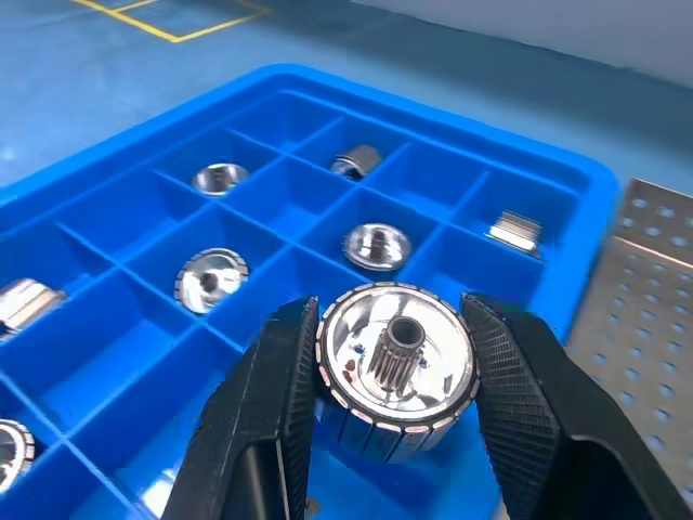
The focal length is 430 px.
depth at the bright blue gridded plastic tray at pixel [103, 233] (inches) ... 8.7
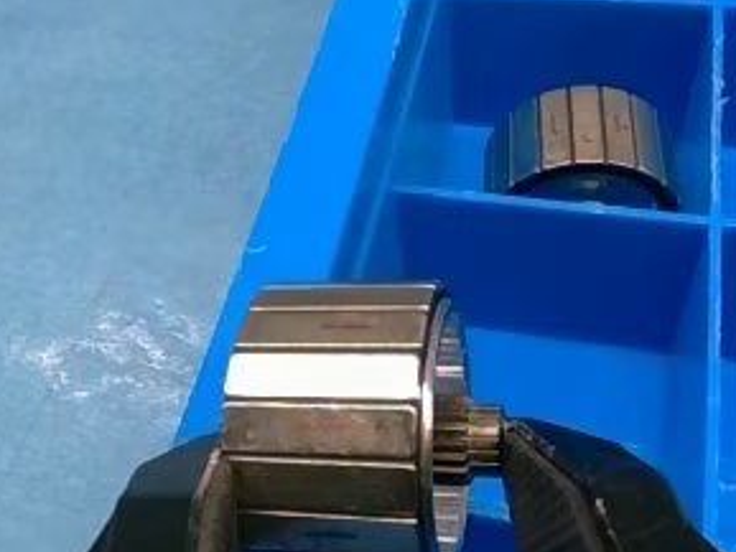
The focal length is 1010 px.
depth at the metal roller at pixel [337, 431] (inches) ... 3.7
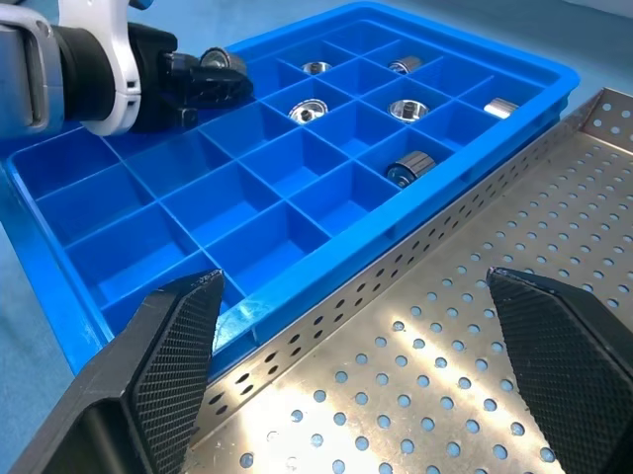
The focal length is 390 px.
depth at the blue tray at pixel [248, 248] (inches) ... 9.3
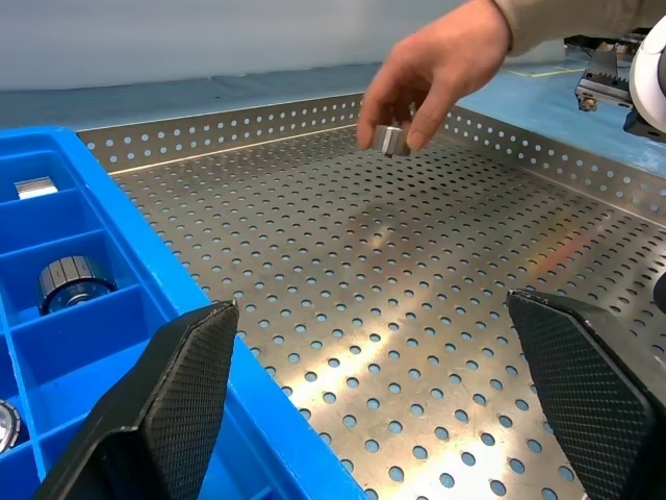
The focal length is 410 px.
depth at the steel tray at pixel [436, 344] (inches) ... 9.3
